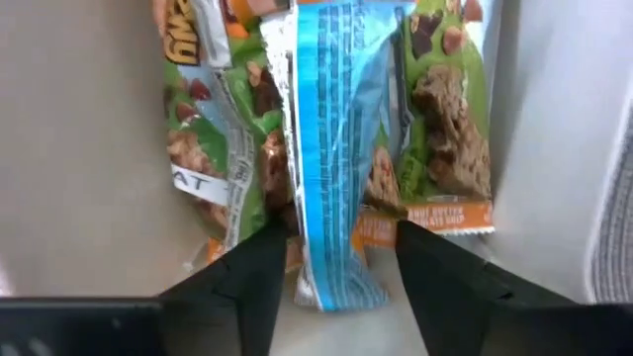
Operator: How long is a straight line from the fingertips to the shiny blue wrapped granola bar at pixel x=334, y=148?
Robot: ~3.6 centimeters
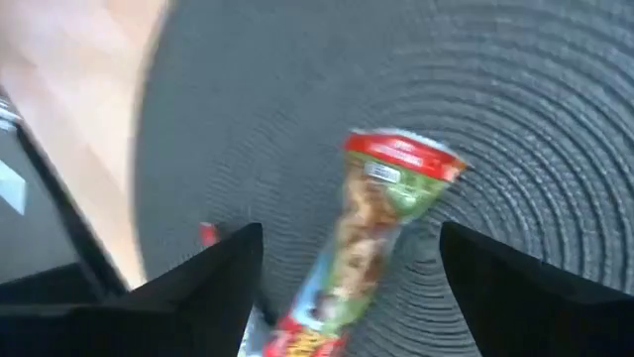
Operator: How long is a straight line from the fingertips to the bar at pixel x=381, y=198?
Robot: ~1.6 centimeters
